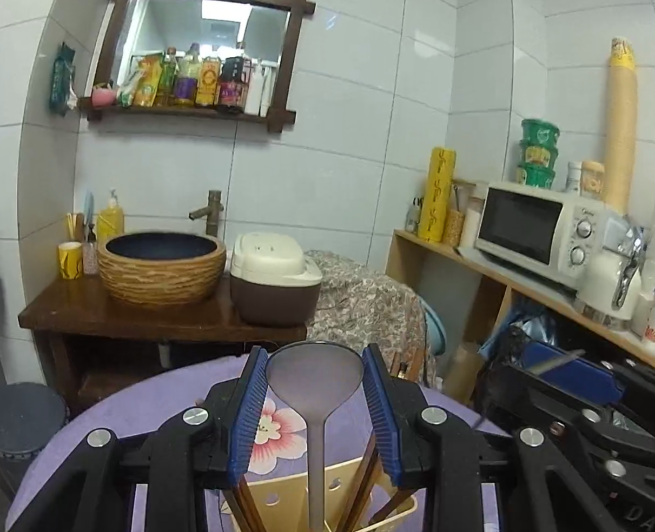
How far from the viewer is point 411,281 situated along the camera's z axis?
1.49 metres

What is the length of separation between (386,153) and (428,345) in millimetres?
767

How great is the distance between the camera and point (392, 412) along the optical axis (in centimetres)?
8.2

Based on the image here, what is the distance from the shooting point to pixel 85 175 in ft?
3.01

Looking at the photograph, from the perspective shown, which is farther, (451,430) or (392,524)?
(392,524)

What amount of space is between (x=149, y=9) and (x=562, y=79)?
5.362ft

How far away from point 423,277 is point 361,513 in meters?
1.31

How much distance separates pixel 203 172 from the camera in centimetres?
107.6

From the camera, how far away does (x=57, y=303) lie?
68.0 centimetres

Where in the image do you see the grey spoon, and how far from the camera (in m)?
[315, 425], 0.116 m

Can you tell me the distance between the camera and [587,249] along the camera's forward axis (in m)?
0.66

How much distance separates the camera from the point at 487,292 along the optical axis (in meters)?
1.11

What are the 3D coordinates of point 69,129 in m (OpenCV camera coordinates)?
(-0.844, -0.456, 0.779)

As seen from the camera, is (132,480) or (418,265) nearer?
(132,480)

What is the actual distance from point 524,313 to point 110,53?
5.174ft

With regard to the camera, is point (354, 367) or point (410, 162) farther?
point (410, 162)

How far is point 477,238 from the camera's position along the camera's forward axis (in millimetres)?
1075

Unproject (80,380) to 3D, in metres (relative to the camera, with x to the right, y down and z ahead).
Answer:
(-0.732, 0.341, 0.745)
